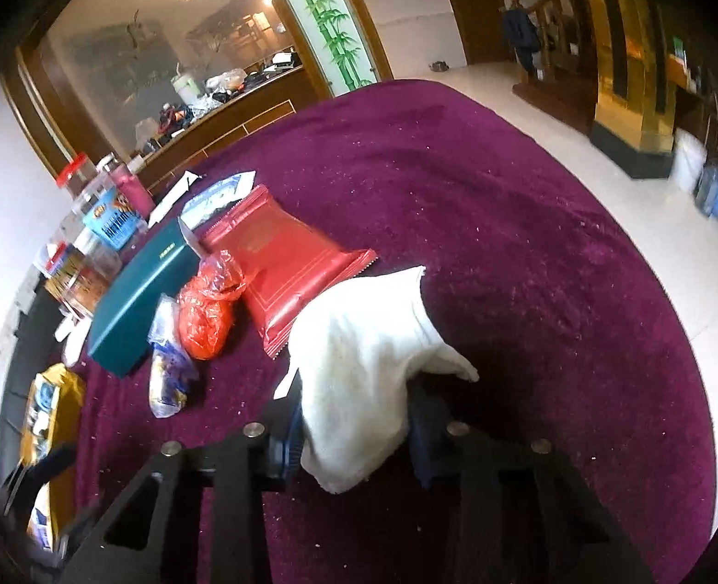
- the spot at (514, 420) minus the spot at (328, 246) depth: -8 centimeters.
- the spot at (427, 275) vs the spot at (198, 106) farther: The spot at (198, 106).
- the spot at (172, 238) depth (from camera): 20 centimeters.
